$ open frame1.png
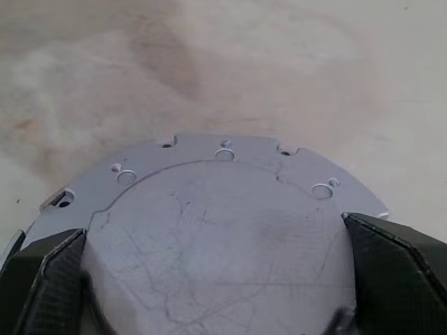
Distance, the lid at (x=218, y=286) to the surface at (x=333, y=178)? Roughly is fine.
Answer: They're about 46 millimetres apart.
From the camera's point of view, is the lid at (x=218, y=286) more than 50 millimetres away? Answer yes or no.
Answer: Yes.
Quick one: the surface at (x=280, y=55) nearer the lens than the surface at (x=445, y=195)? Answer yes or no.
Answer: No.
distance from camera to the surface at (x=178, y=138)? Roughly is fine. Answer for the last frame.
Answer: The surface at (x=178, y=138) sits about 124 millimetres away.
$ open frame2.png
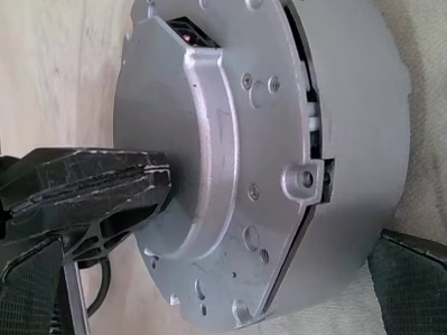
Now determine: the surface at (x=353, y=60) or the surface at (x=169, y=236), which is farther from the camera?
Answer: My answer is the surface at (x=169, y=236).
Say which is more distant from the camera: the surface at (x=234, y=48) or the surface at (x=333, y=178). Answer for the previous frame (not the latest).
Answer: It would be the surface at (x=234, y=48).
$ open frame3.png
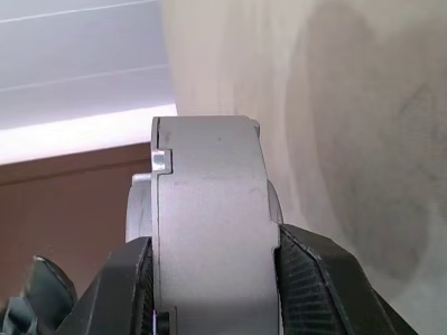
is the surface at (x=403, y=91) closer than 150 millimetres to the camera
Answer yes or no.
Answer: Yes.
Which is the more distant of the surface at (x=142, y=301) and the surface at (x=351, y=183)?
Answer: The surface at (x=351, y=183) lies farther out.
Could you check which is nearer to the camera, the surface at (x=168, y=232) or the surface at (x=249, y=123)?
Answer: The surface at (x=168, y=232), it seems.
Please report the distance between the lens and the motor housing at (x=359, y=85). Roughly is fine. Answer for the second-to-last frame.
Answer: The motor housing at (x=359, y=85) sits about 87 millimetres away.
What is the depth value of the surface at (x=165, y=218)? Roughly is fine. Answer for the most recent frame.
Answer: Depth: 89 millimetres.
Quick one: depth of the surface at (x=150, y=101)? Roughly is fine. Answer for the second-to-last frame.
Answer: Its depth is about 119 millimetres.
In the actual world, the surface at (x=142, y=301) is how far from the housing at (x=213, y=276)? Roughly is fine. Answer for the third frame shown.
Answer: The distance is about 21 millimetres.
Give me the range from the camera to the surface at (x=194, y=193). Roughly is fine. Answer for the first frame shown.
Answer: I'd estimate 108 millimetres.
